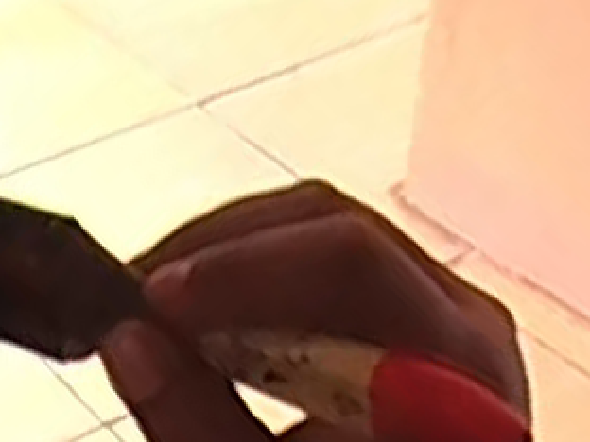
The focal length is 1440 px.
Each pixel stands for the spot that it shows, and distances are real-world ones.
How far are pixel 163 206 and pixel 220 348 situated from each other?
4.334 feet

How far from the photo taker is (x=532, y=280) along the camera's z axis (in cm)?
145.7

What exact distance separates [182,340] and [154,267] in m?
0.018

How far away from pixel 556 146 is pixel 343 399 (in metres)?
1.061

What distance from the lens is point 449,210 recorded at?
151.8 centimetres

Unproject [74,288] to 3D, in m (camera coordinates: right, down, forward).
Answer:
(-0.050, 0.015, 0.323)

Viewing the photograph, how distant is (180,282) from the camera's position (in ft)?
0.996

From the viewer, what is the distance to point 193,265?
0.304 meters

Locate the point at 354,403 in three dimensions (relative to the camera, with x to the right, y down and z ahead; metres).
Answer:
(0.012, 0.037, 0.295)

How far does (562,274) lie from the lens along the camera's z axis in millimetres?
1419

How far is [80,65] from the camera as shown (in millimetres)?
1831

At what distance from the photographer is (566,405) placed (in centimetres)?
131.8

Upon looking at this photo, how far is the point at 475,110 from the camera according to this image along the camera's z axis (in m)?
1.392

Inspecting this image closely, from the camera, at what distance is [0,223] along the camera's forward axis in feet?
1.058

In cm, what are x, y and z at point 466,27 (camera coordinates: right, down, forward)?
(15.2, -17.6, 135.3)
